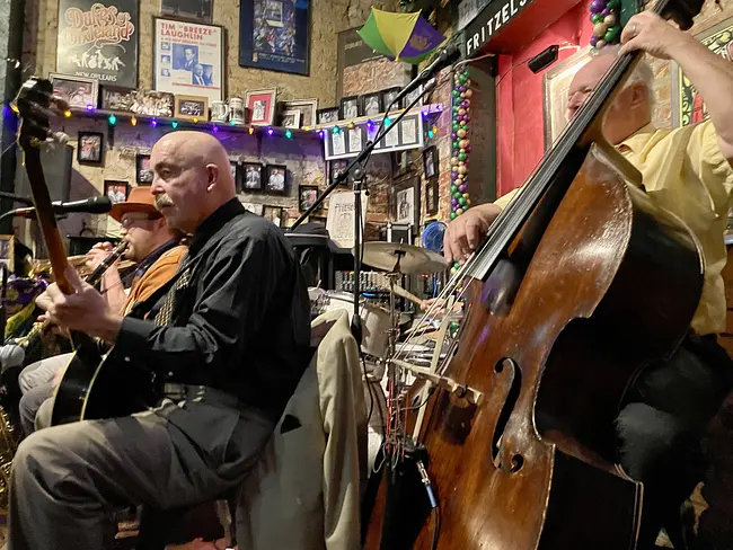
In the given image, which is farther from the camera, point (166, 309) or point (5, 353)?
point (5, 353)

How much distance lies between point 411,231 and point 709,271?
11.7 feet

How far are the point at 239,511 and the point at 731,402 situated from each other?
4.74ft

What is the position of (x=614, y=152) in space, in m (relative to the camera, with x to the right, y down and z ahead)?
(0.50, -0.25, 1.09)

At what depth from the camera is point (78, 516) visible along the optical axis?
1115 millimetres

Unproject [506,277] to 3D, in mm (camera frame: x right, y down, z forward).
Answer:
(300, 6, 1163)

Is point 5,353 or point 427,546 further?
point 5,353

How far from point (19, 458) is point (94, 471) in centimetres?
15

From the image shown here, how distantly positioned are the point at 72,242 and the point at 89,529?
151 inches

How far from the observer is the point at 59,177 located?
468 cm

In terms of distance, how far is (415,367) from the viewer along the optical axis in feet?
4.08

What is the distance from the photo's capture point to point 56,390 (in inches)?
52.8

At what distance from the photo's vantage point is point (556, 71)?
328 cm

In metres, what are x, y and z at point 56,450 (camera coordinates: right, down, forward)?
(-0.64, 0.36, 1.13)

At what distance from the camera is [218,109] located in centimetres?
518

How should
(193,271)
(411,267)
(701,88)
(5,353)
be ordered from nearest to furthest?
(701,88) → (193,271) → (5,353) → (411,267)

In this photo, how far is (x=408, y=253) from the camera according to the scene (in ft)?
8.88

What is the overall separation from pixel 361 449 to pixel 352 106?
4.24 meters

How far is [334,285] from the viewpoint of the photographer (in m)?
4.25

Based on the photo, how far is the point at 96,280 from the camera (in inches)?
93.4

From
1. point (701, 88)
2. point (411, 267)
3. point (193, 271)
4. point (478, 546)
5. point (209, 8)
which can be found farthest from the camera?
point (209, 8)

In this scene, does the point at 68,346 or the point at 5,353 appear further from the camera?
the point at 68,346

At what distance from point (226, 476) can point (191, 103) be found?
4628mm
